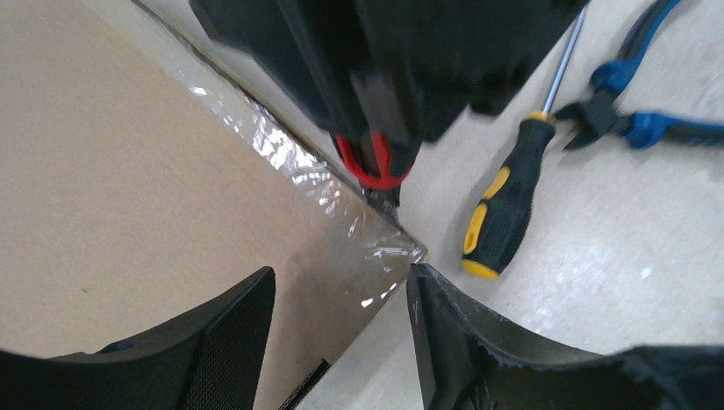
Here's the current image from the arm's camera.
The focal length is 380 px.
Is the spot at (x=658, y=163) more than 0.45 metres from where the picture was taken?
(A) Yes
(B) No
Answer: B
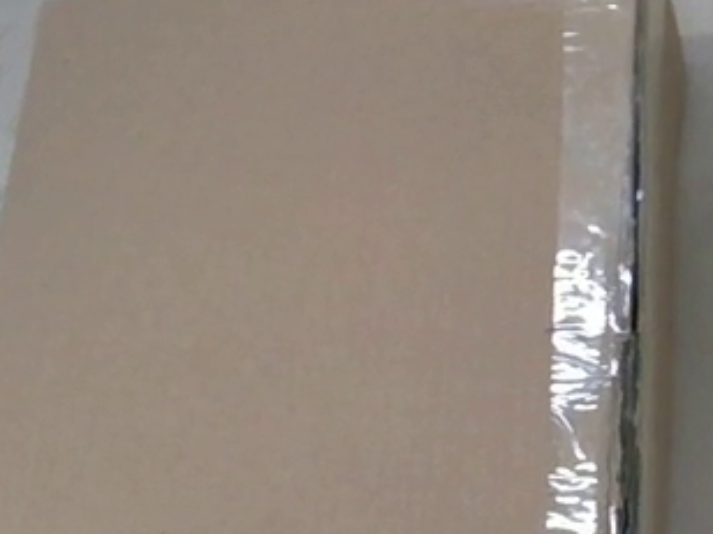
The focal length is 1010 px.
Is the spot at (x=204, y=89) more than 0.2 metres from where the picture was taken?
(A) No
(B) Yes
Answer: B
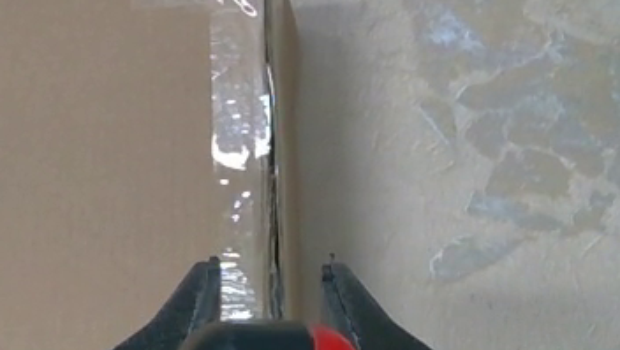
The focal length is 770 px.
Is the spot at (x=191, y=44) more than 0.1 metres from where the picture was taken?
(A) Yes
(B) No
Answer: A
